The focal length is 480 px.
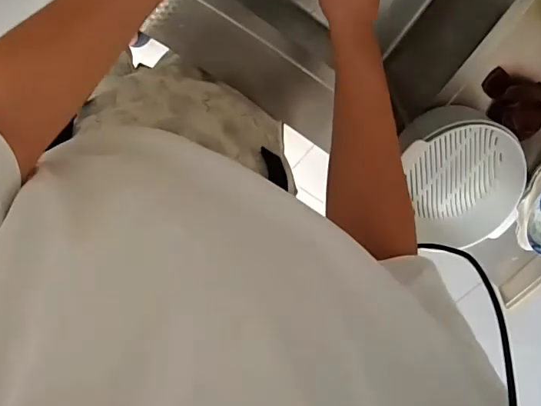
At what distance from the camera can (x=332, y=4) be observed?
1.621 ft

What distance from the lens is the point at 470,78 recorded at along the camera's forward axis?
0.642 m

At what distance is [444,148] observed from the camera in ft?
2.253

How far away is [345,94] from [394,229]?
0.500 ft

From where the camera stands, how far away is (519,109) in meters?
0.628

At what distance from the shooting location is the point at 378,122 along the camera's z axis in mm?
498

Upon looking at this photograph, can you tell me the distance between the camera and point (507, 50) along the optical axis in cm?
61.4

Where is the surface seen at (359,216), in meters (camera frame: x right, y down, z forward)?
(0.093, 0.015, 0.488)

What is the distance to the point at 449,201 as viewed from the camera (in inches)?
28.79

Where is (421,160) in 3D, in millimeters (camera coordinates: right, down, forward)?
(231, -60, 694)

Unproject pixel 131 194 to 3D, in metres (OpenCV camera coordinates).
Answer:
(-0.096, -0.006, 0.318)

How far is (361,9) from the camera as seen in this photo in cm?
48.4

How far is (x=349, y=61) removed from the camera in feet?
1.631
